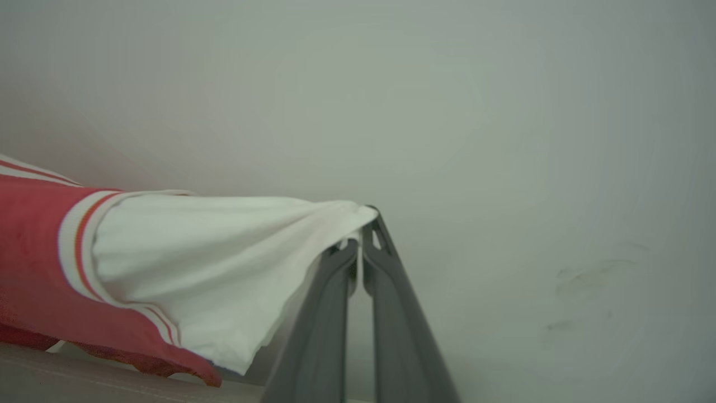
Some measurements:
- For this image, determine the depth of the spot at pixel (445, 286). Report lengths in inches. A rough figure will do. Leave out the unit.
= 13
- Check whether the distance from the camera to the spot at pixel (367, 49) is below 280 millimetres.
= Yes
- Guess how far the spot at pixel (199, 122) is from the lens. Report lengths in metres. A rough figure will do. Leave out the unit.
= 0.23
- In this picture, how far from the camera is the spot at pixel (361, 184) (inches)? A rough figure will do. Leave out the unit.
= 10
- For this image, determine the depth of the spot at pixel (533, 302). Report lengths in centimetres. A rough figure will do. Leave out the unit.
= 36
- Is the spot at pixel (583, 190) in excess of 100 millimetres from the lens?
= Yes
